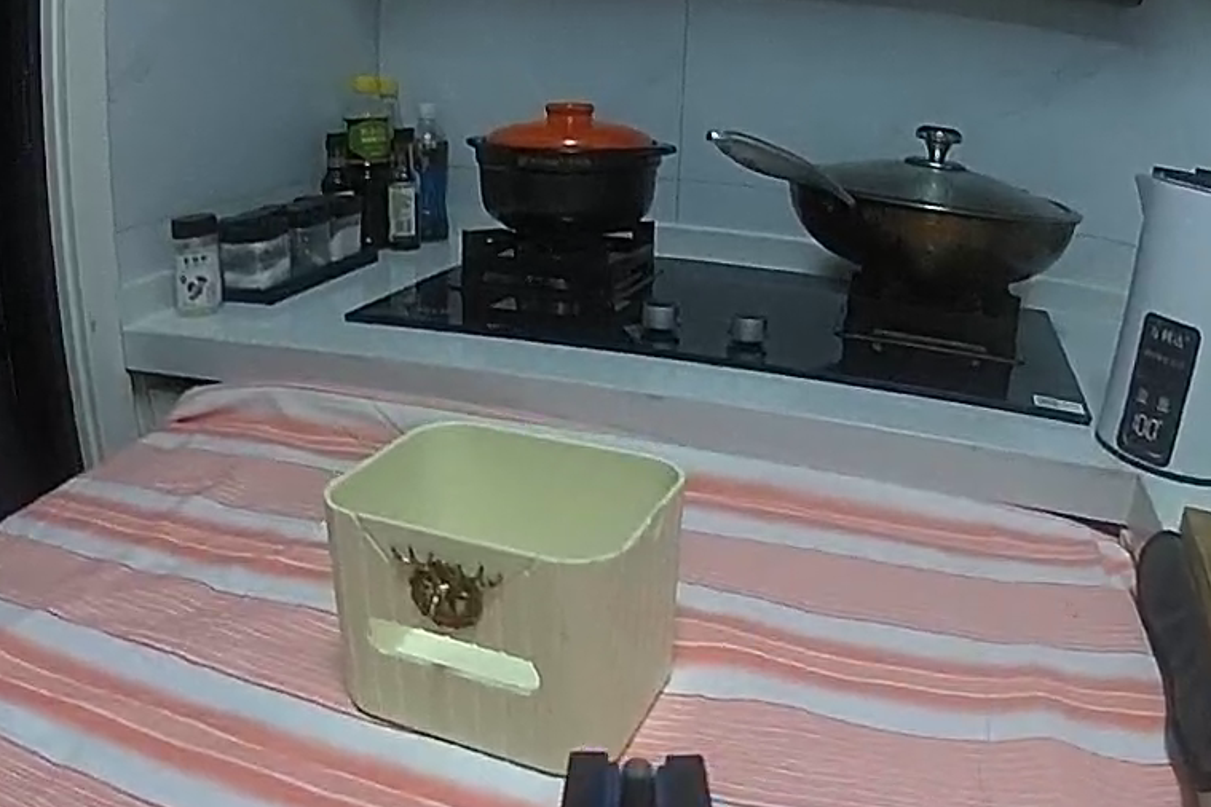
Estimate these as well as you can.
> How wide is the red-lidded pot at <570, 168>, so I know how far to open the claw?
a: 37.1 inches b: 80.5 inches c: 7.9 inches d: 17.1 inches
c
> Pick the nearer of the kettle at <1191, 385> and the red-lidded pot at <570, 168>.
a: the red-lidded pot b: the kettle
b
